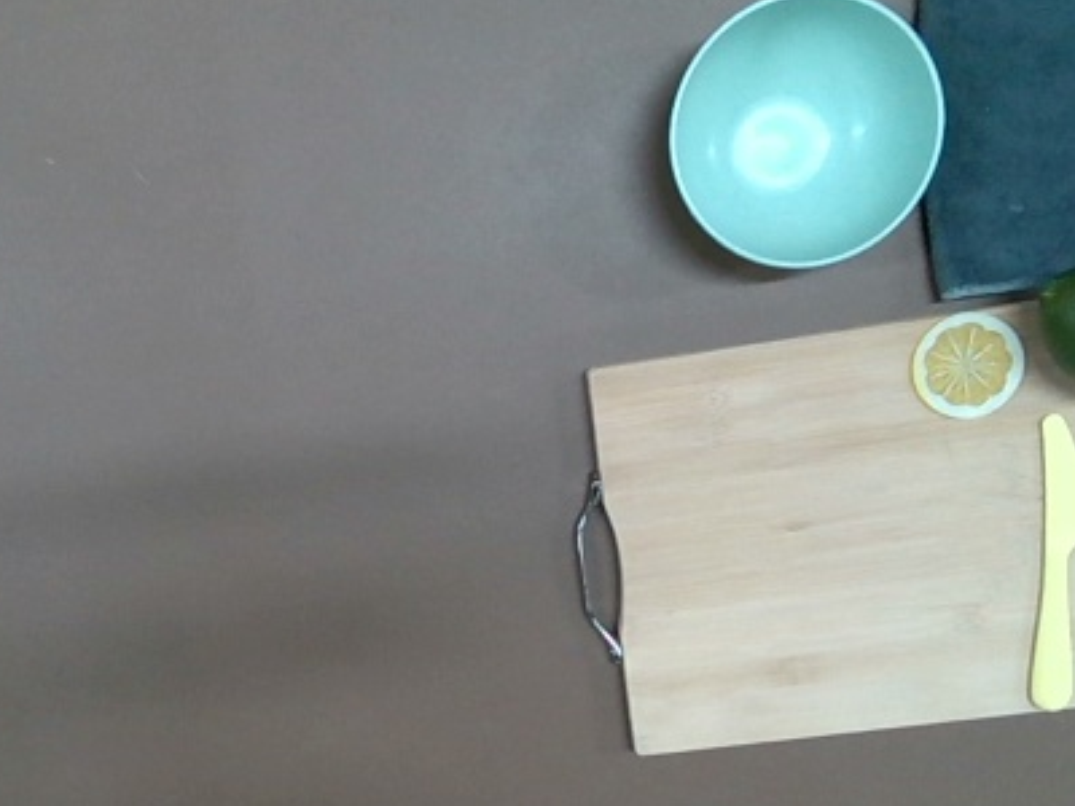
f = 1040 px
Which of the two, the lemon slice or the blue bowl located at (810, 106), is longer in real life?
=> blue bowl
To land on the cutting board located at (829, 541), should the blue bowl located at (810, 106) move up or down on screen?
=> down
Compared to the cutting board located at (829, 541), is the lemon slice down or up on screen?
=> up
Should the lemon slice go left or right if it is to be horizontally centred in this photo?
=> left
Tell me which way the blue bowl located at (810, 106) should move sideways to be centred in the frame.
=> left
